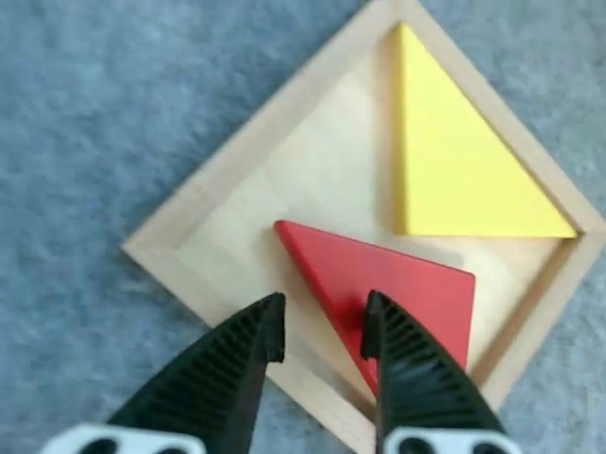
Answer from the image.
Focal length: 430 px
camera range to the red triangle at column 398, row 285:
5.0 inches
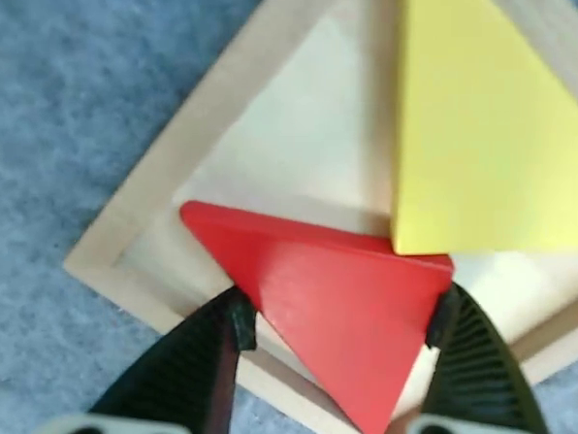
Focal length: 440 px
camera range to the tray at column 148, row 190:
3.9 inches
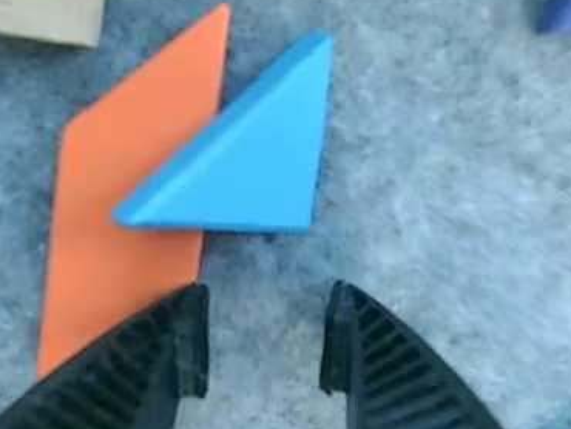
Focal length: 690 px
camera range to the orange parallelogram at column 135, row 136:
4.5 inches
